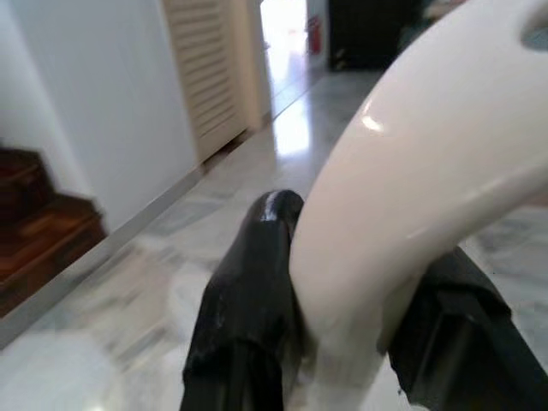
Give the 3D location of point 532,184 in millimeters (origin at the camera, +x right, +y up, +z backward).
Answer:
(41, 3, -56)

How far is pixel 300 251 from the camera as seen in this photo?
0.060 metres

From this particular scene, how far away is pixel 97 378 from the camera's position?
2.955ft

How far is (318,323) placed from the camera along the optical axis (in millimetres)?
60

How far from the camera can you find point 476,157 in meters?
0.055

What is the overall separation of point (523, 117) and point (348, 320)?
0.042 m

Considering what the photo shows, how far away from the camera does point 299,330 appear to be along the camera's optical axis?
62 mm

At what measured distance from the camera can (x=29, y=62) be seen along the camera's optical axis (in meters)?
0.948

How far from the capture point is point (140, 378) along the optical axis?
89.7 centimetres

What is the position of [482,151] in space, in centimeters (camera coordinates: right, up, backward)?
(3.3, 0.8, -5.5)

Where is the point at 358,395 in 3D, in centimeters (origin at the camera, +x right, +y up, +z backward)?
(2.0, -4.7, -8.5)

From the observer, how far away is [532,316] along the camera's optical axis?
925 mm

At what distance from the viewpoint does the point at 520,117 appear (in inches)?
2.07

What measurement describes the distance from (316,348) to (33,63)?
1.186 meters

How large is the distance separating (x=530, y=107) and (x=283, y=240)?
0.045m
